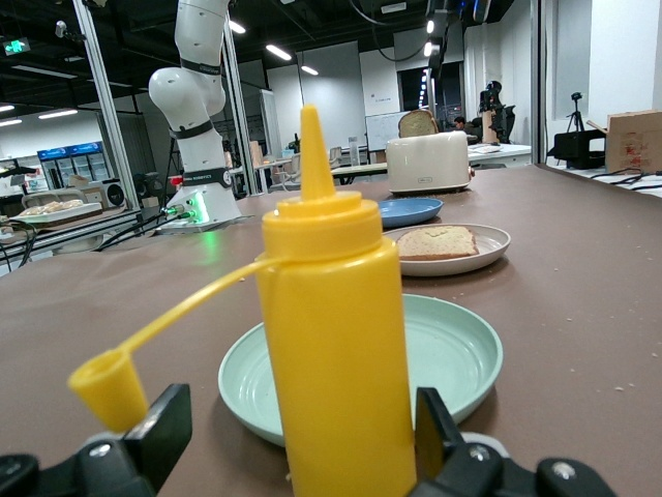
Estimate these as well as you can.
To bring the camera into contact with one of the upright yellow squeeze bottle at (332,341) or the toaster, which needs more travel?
the toaster
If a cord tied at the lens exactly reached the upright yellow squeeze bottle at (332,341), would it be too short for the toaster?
yes
